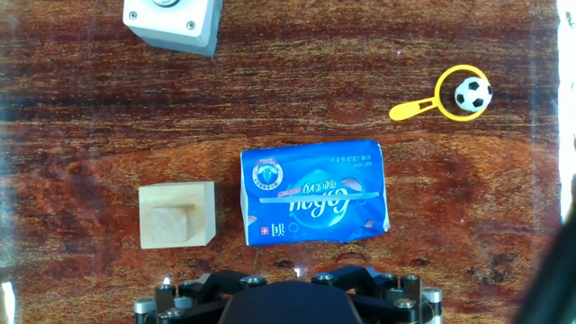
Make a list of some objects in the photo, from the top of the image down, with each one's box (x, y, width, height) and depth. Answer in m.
yellow plastic hoop: [390, 65, 98, 57], 0.444 m
small soccer ball: [454, 77, 38, 35], 0.414 m
blue tissue pack: [240, 140, 150, 106], 0.398 m
wooden block: [139, 182, 77, 66], 0.354 m

